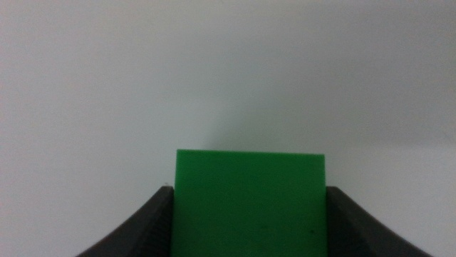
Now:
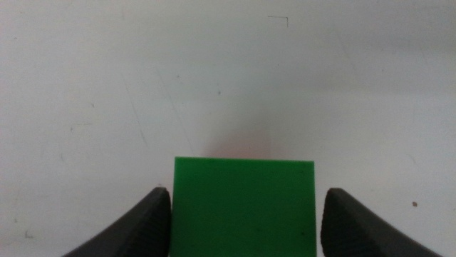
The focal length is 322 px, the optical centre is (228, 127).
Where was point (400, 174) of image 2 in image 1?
out of view
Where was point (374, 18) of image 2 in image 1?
out of view
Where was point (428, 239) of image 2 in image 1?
out of view
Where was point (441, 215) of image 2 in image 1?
out of view
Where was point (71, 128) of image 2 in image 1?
out of view
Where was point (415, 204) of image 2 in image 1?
out of view
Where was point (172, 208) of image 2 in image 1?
on the gripper
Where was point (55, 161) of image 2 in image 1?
out of view
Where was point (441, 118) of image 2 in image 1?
out of view
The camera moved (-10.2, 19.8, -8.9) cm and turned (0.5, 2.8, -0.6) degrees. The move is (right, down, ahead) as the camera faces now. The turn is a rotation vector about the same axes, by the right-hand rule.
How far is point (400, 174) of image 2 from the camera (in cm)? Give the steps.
Match in image 1: out of view, so can't triangulate
Depth ≈ 21.5 cm
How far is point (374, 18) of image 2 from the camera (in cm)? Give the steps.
Match in image 1: out of view, so can't triangulate
Depth ≈ 23.1 cm
